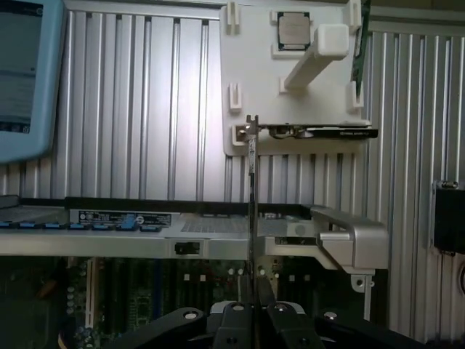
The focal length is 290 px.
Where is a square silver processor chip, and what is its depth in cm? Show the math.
Pixel: (293, 23)
Opposite edges: (278, 31), (309, 30)
Size in pixels = sqrt((309 - 278)**2 + (31 - 30)**2) = 31 px
Actual size ~ 4.3 cm
Depth = focal length * actual size / size in pixels = 290 * 4.3 / 31 = 40.2 cm
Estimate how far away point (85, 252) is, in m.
0.223
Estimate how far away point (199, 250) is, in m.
0.230
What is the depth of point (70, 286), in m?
0.367
